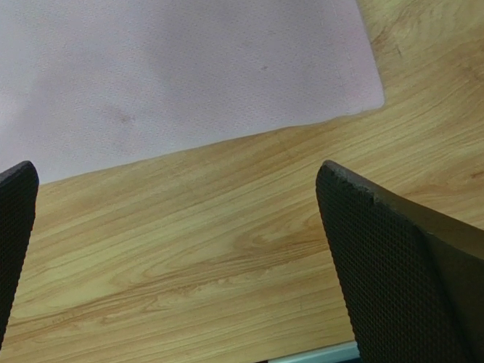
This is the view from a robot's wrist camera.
> What depth would a depth sensor at the camera report for the pink cloth seen at 72,11? Tell me briefly.
Close to 22.0 cm.
> Tell me if the pink cloth seen at 72,11 is further right than the fingers.
Nope.
